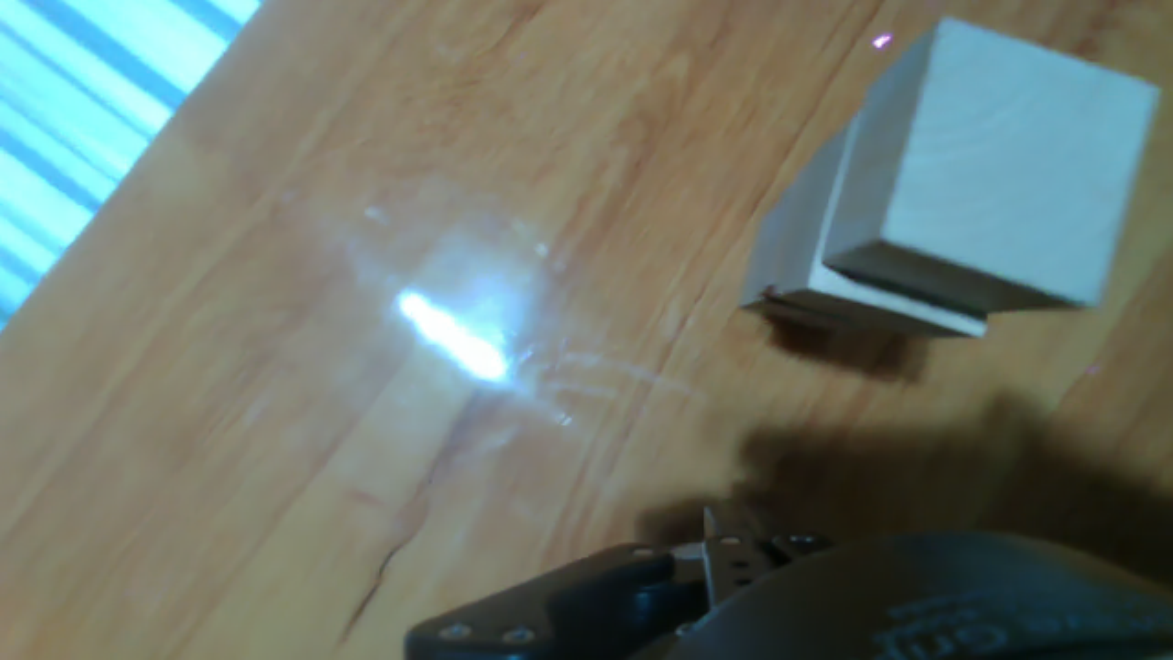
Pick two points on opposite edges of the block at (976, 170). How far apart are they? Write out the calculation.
Physical size ≈ 6.4 cm
Edges: (856, 136), (1125, 212)
Size in the image = √((1125 - 856)² + (212 - 136)²) = 280 px
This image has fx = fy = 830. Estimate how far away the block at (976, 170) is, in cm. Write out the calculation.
Depth = focal length × physical size / size in the image = 830 × 6.4 / 280 = 19.0 cm
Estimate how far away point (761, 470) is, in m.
0.412
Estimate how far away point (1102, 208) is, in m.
0.174
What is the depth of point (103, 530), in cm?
40.4
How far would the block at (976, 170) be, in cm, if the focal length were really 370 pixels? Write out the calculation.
Depth = focal length × physical size / size in the image = 370 × 6.4 / 280 = 8.5 cm
